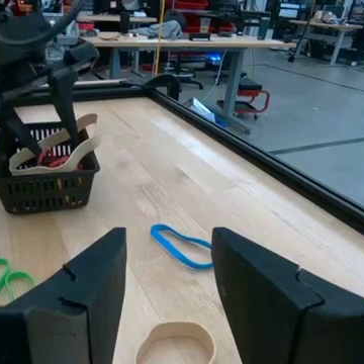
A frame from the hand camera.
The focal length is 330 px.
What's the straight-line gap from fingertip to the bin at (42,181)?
24.6 cm

